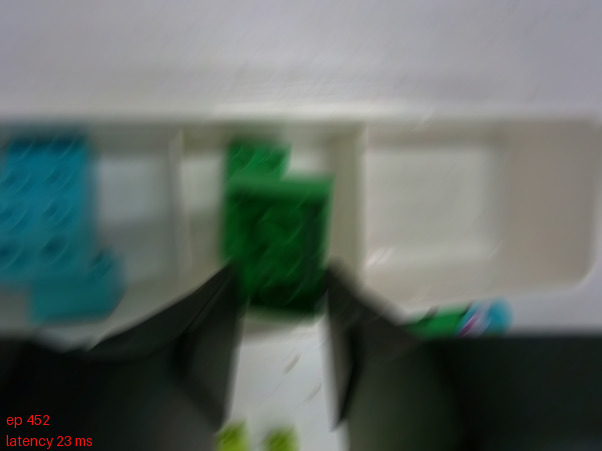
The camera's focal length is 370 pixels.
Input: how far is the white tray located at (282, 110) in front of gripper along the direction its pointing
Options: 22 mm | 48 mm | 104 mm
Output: 48 mm
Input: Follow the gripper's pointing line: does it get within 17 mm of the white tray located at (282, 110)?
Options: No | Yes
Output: No
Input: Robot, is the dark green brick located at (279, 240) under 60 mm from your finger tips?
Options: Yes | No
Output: Yes
